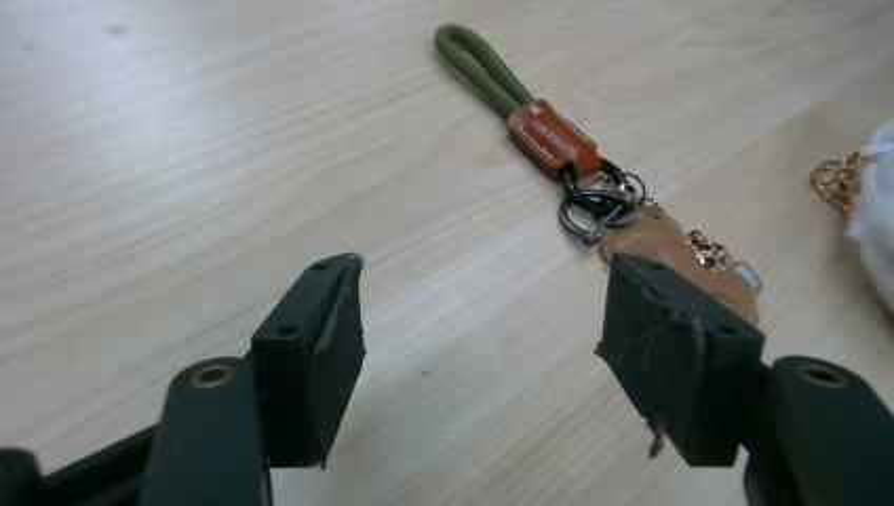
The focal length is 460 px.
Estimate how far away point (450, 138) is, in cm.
19.1
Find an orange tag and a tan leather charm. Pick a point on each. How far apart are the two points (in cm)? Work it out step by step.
Orange tag: pixel (547, 135), depth ≈ 18.2 cm
Tan leather charm: pixel (652, 239), depth ≈ 16.5 cm
Offset in the image plane ≈ 5.4 cm
Depth offset = 18.2 - 16.5 = 1.7 cm
Distance = √(offset in the image plane² + depth offset²) = √(5.4² + 1.7²) = 5.7 cm
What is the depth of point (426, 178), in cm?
17.7
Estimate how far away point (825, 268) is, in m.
0.178
